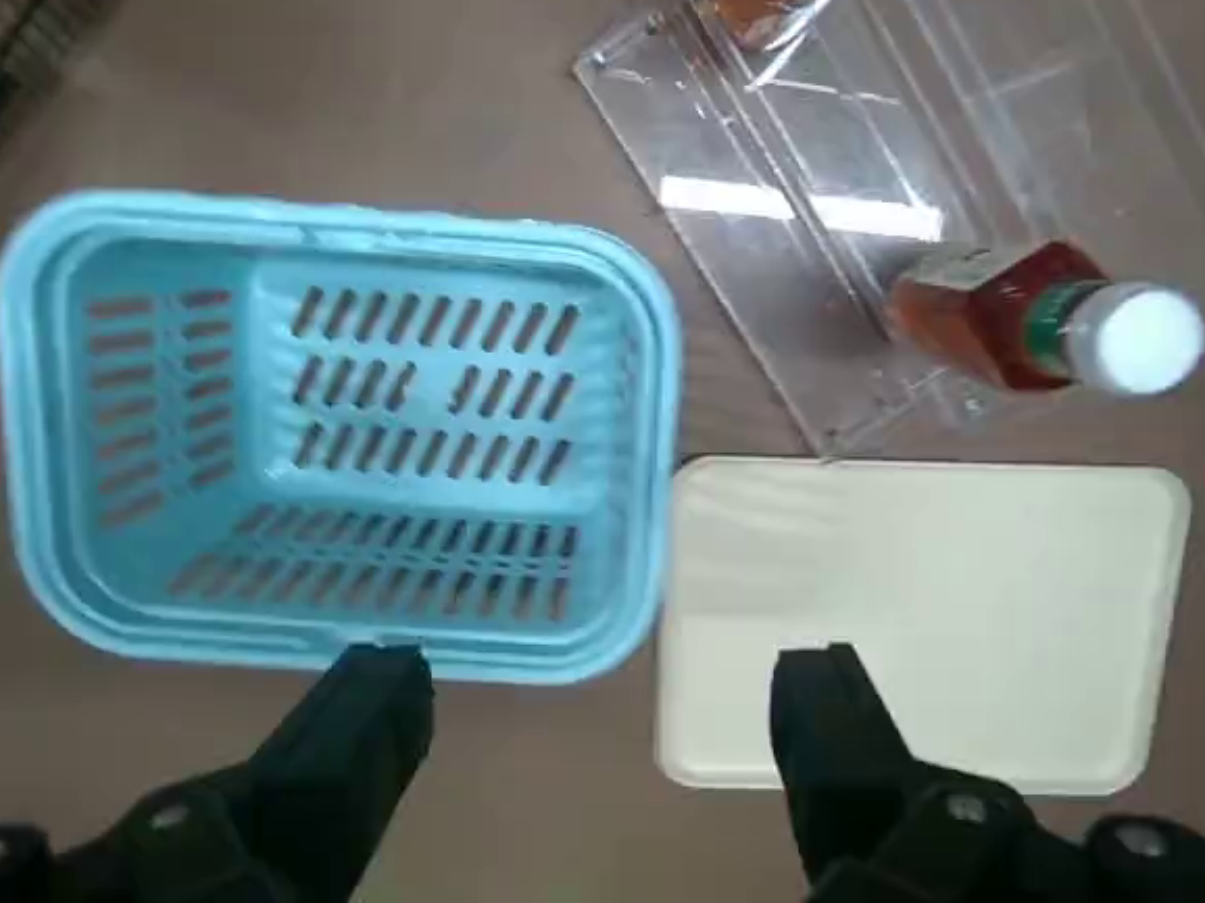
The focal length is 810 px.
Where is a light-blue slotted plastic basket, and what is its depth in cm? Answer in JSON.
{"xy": [307, 432], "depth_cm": 56.8}
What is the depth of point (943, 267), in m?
0.421
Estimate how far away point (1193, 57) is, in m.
0.525
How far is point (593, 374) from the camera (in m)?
0.561
